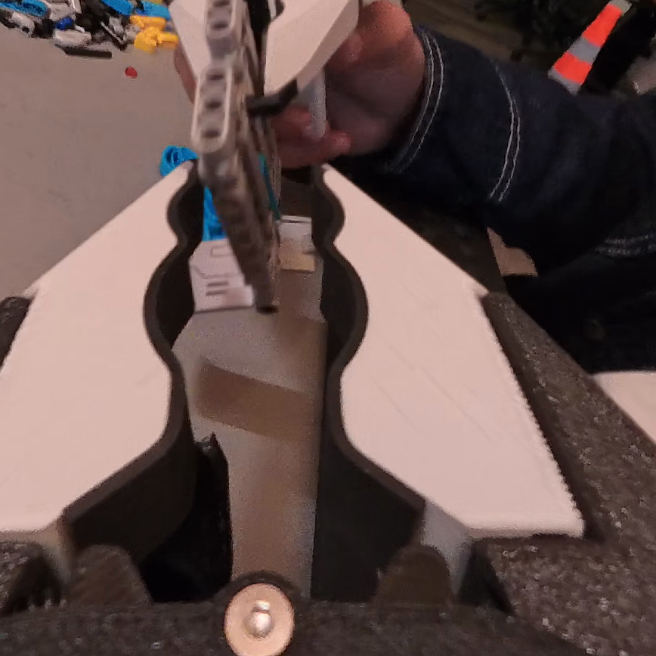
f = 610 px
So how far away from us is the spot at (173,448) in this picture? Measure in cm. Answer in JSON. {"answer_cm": 7.2}
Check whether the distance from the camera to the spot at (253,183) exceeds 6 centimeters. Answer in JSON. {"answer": true}
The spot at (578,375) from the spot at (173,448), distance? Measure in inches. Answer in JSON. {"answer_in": 2.1}
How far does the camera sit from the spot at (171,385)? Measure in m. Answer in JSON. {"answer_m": 0.079}
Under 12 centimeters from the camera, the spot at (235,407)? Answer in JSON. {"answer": false}
